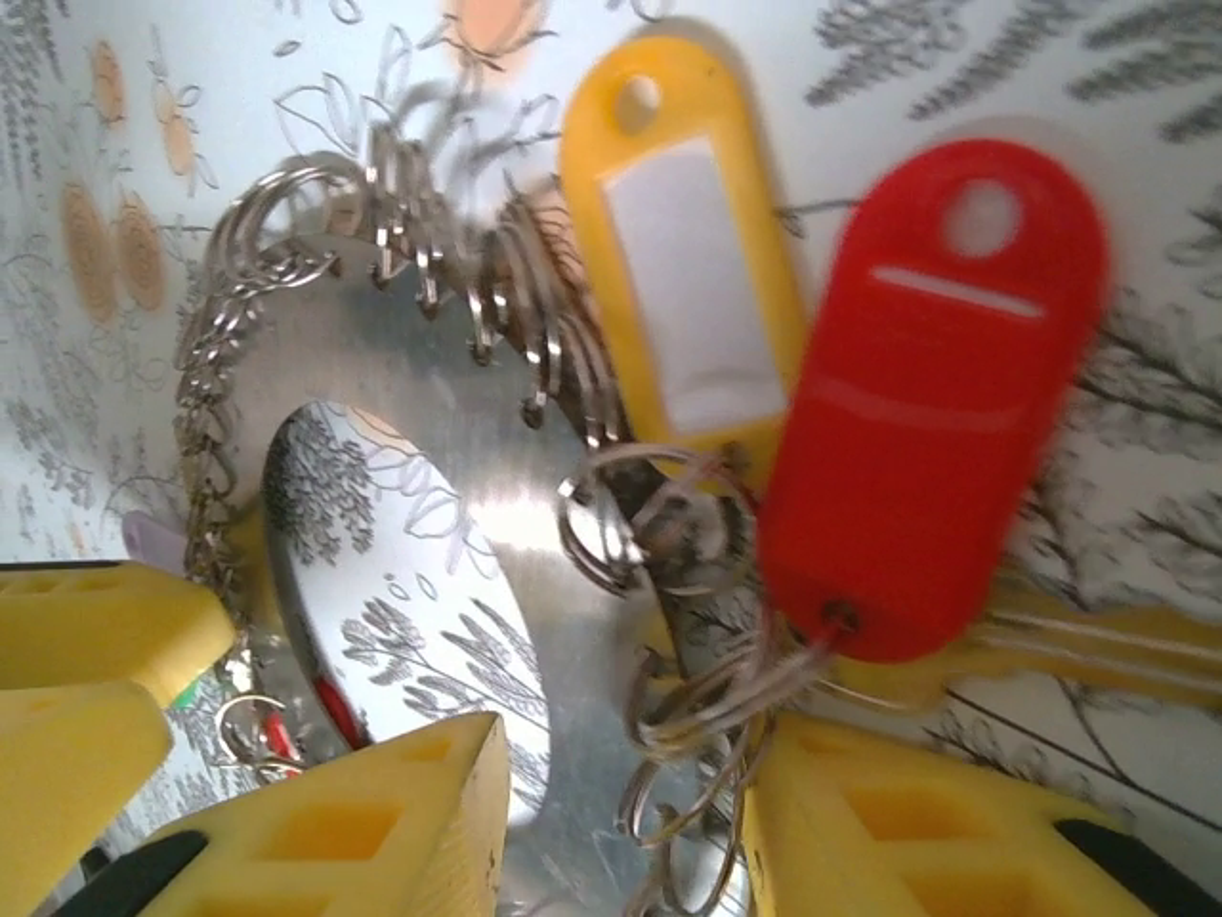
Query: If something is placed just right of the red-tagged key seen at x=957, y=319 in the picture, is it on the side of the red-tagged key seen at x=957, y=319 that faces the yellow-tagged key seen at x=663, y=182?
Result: No
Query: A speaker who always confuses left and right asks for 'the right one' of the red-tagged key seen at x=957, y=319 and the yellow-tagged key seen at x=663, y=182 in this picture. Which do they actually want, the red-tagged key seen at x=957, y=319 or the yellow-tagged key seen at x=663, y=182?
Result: The yellow-tagged key
